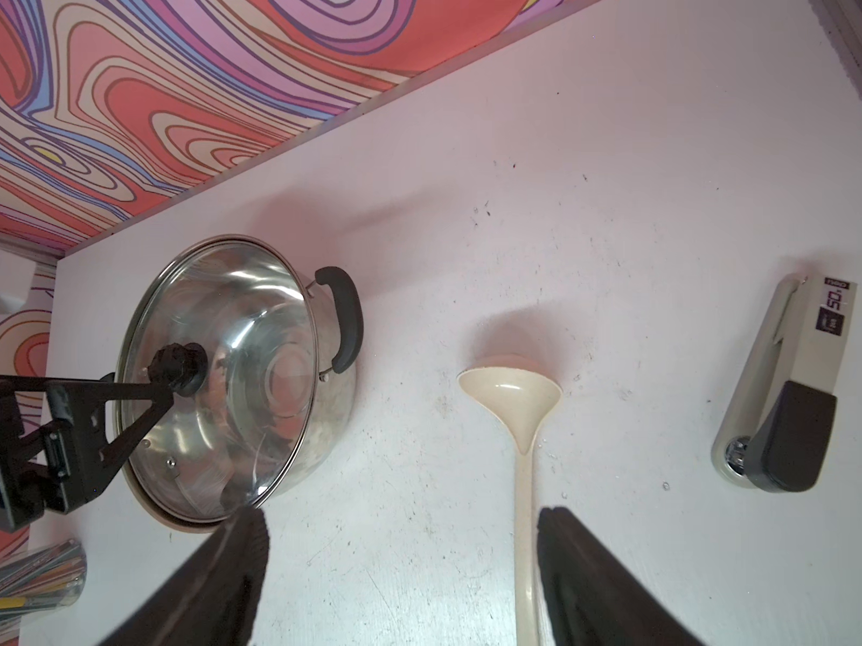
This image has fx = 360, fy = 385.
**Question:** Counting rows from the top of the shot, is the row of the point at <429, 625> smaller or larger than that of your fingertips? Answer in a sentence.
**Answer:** The row number is larger for the point at <429, 625>.

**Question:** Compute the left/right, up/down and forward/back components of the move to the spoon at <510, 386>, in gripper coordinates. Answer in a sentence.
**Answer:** Measured from the fingertips in the gripper frame, the spoon at <510, 386> lies 9.0 cm to the right, 10.5 cm down and 20.5 cm forward.

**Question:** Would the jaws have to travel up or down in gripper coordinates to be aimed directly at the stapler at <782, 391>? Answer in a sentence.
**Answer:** In the gripper's own frame, the vertical direction toward the stapler at <782, 391> is down.

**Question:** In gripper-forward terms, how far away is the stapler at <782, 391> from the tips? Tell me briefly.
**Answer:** Close to 13.3 cm.

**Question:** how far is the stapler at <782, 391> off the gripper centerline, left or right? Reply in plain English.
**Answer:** 24.5 cm to the right to line up with the stapler at <782, 391>.

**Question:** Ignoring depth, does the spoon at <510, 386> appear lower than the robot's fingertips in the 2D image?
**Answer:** No.

